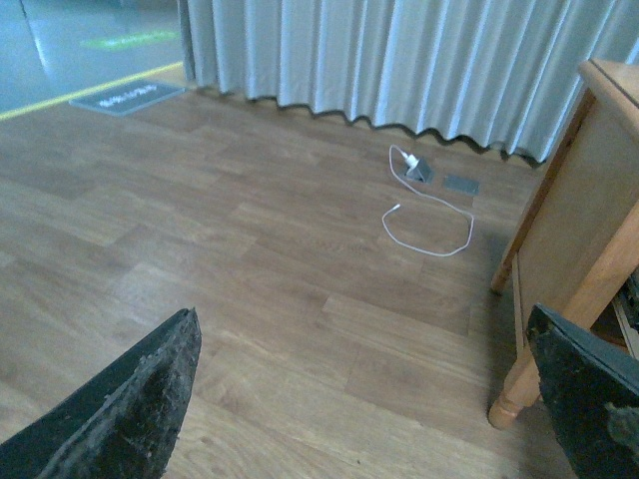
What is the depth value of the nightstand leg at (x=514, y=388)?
60.1 cm from the camera.
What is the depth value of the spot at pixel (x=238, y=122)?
169.4 cm from the camera.
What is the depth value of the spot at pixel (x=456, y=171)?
148.9 cm from the camera.
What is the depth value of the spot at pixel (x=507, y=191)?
139.0 cm from the camera.
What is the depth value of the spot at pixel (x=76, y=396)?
6.8 cm from the camera.
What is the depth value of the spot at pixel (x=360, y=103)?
170.8 cm from the camera.
